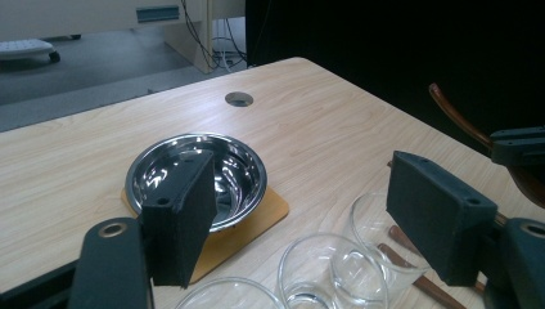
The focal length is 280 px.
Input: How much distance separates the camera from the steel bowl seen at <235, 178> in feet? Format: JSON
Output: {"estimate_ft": 1.0}
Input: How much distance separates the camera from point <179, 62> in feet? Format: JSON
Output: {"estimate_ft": 6.0}
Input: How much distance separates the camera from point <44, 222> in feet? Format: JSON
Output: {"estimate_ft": 0.9}
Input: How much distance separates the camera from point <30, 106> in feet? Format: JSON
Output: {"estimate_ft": 4.2}
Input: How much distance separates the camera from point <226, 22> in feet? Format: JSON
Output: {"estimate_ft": 5.7}
